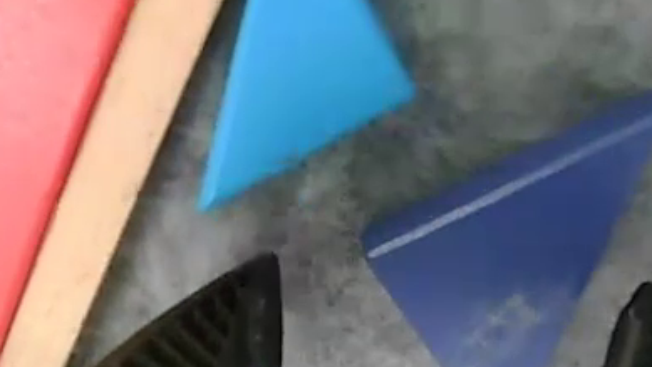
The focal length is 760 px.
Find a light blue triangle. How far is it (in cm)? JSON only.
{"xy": [300, 47], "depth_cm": 10.1}
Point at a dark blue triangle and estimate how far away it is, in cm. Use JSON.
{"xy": [520, 250], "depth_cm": 11.6}
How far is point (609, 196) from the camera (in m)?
0.111
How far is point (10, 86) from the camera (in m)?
0.104
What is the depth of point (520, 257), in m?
0.116
